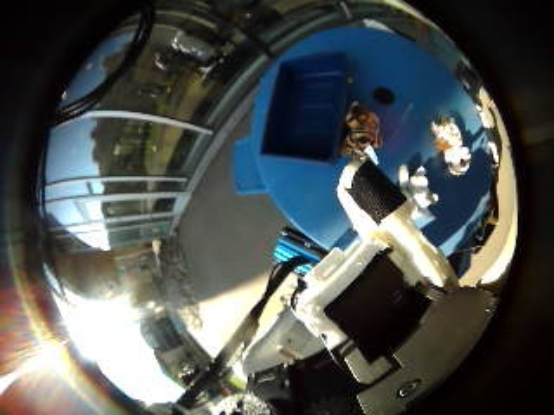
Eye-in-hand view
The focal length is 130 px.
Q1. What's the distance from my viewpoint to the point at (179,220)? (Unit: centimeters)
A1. 319.3 centimeters

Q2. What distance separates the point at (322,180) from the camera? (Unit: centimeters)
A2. 39.9 centimeters

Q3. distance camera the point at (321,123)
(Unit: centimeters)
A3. 37.5 centimeters

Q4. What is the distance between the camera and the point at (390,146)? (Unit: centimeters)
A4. 27.4 centimeters

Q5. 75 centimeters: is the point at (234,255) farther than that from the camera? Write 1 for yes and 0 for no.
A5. 1

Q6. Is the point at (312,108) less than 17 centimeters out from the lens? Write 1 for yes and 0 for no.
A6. 0

